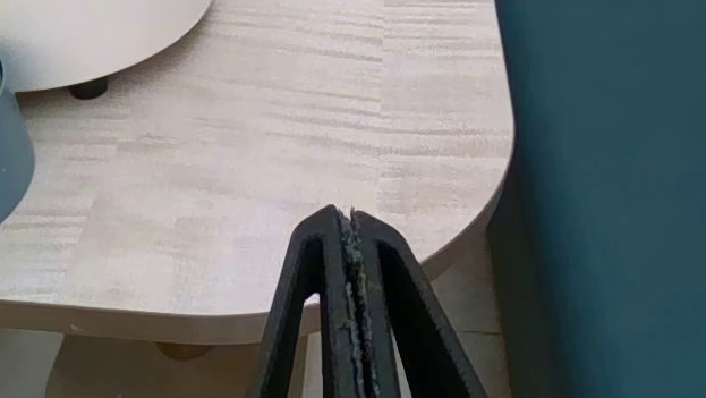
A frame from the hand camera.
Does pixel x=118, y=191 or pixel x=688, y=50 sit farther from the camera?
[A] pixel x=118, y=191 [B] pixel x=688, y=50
[B] pixel x=688, y=50
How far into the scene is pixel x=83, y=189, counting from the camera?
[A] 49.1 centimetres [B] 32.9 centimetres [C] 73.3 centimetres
[B] 32.9 centimetres
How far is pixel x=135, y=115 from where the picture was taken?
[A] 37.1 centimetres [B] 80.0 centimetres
[A] 37.1 centimetres
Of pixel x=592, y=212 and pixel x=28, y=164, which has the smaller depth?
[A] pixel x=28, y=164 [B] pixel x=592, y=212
[A] pixel x=28, y=164
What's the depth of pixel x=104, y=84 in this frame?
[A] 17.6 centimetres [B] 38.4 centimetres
[B] 38.4 centimetres
